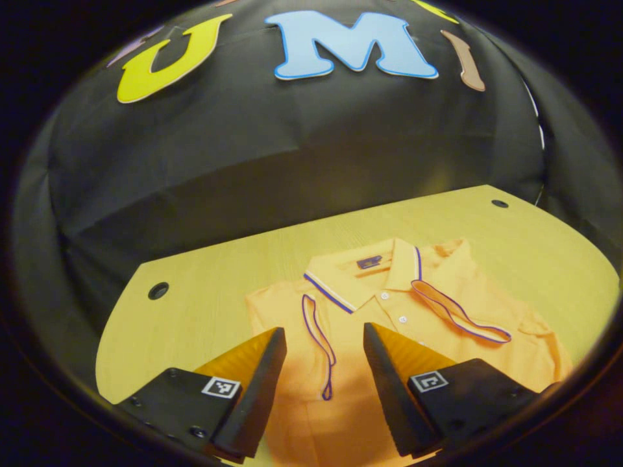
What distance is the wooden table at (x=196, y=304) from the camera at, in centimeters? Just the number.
27.1
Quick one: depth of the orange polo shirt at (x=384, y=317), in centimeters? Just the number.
20.2
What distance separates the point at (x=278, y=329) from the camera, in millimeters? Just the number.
134
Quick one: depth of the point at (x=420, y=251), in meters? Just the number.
0.281
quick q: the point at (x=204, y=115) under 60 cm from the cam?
Yes.
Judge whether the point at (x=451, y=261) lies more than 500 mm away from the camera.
No.
